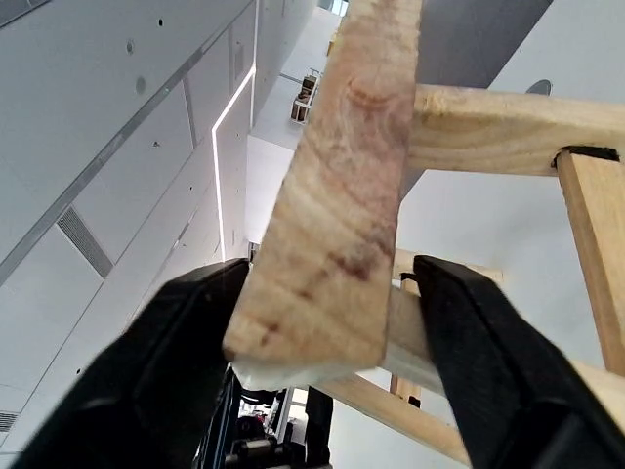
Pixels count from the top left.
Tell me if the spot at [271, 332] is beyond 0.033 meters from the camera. yes
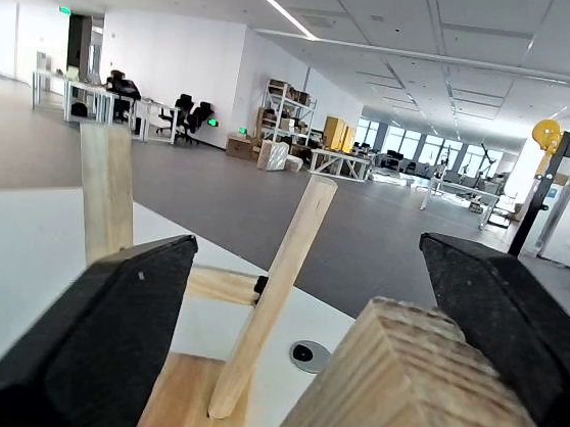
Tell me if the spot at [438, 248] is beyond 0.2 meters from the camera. no
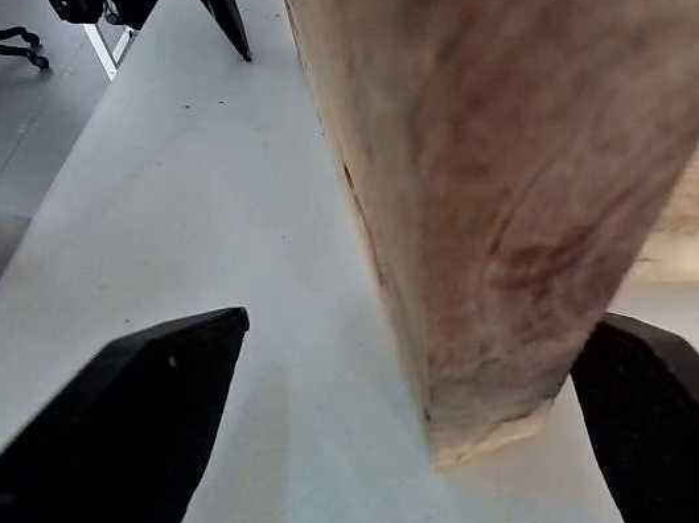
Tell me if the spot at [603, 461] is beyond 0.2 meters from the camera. no
